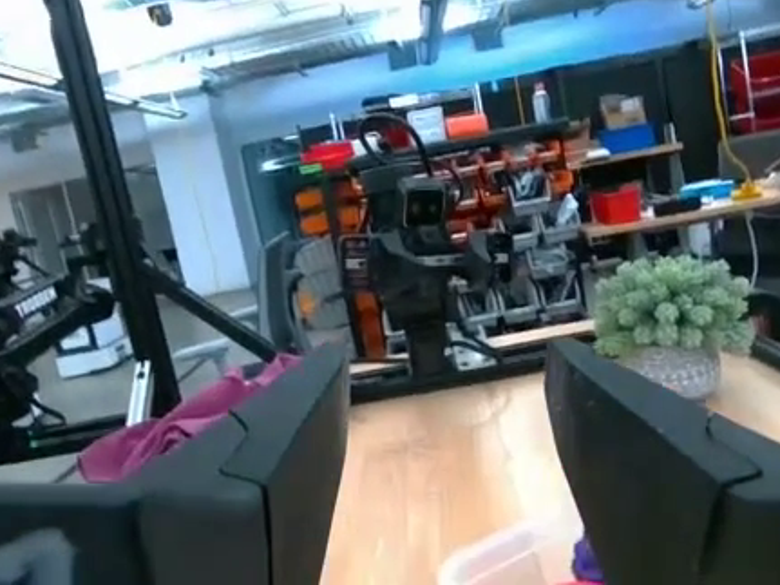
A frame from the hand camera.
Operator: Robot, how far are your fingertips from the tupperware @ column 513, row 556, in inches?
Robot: 11.6 inches
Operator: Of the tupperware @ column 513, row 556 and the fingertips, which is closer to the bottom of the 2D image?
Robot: the tupperware @ column 513, row 556
